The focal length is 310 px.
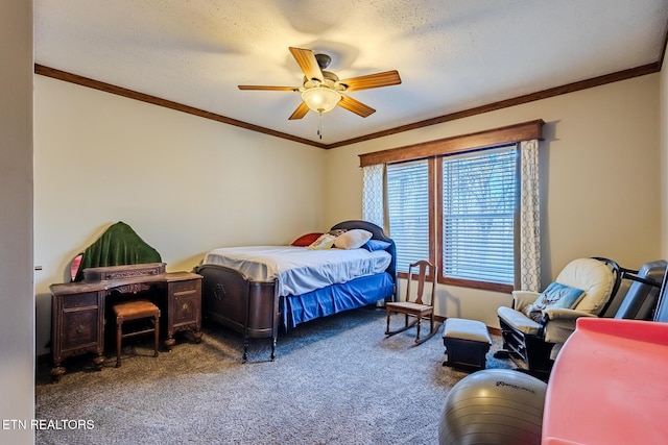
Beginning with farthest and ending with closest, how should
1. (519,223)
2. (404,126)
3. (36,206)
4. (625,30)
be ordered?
(404,126), (519,223), (36,206), (625,30)

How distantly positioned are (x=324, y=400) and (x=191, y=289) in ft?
6.02

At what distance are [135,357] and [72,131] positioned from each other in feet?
7.44

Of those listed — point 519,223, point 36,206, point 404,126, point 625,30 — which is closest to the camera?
point 625,30

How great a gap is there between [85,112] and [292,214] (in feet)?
9.55

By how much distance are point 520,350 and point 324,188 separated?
391cm

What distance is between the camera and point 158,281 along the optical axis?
312cm

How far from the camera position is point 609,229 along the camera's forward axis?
302 centimetres

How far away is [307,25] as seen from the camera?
7.50 feet

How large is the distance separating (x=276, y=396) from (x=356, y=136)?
399cm

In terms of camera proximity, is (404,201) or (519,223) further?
(404,201)

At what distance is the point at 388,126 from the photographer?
4.64 meters

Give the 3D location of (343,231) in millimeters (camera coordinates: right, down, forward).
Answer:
(155, 147, 4906)

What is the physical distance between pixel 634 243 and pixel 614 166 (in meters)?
0.74

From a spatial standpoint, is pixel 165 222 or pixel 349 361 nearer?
pixel 349 361

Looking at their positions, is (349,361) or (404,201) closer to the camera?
(349,361)

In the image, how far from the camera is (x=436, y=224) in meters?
4.25

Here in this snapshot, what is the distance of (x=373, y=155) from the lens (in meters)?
4.89

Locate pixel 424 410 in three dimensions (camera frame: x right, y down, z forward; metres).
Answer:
(0.61, 1.28, 2.14)

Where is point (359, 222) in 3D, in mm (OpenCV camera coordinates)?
(405, 0, 4973)

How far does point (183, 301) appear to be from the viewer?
319cm

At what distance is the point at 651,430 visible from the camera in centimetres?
64

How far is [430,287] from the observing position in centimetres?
428
